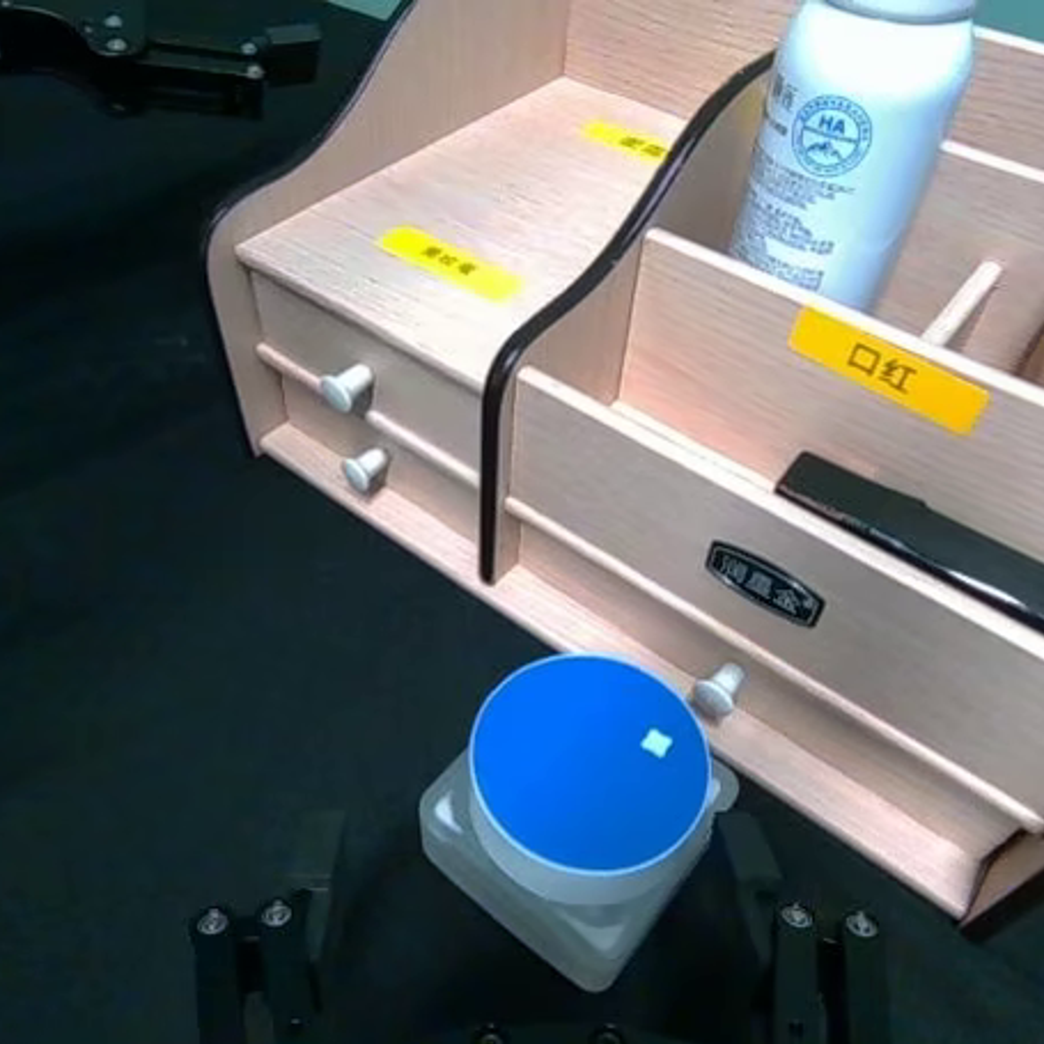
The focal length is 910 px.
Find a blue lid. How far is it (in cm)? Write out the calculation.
Pixel: (593, 767)
Opposite edges: (471, 765), (710, 765)
Span in pixels = 710 - 471 = 239 px
Physical span: about 5.2 cm
Distance = focal length * physical span / span in pixels = 910 * 5.2 / 239 = 19.8 cm
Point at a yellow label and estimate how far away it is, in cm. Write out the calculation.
Pixel: (893, 372)
Opposite edges: (795, 324), (977, 415)
Span in pixels = sqrt((977 - 795)^2 + (415 - 324)^2) = 203 px
Physical span: about 4.9 cm
Distance = focal length * physical span / span in pixels = 910 * 4.9 / 203 = 22.0 cm
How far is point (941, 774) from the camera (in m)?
0.211
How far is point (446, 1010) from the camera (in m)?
0.215
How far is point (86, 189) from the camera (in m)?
0.460
